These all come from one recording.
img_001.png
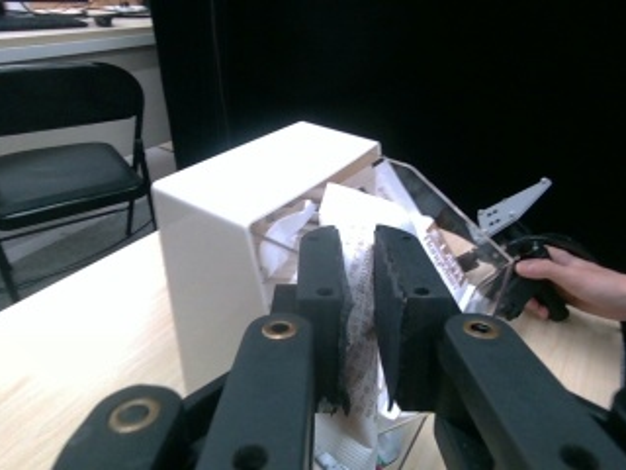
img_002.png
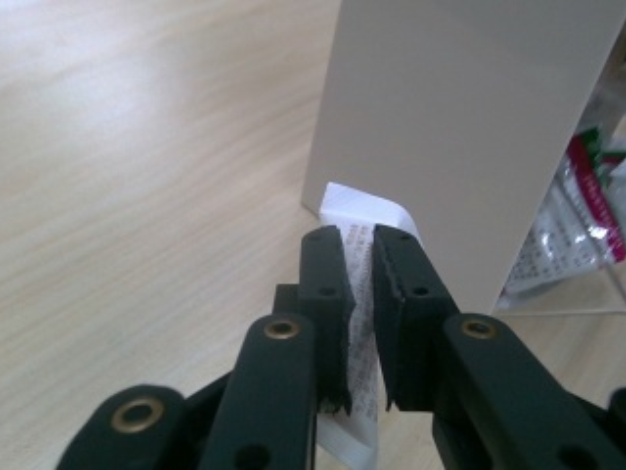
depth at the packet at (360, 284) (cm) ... 10.3
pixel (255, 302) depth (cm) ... 21.2
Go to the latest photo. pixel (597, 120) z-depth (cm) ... 15.8
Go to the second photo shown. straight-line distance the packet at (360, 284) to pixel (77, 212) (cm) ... 18.4
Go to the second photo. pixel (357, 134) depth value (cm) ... 19.6
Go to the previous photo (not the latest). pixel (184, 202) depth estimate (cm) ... 20.5
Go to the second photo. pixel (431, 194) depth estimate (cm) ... 18.2
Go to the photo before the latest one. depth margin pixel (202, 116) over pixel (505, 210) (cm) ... 106.5
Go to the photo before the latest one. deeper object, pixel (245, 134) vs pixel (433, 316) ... pixel (245, 134)
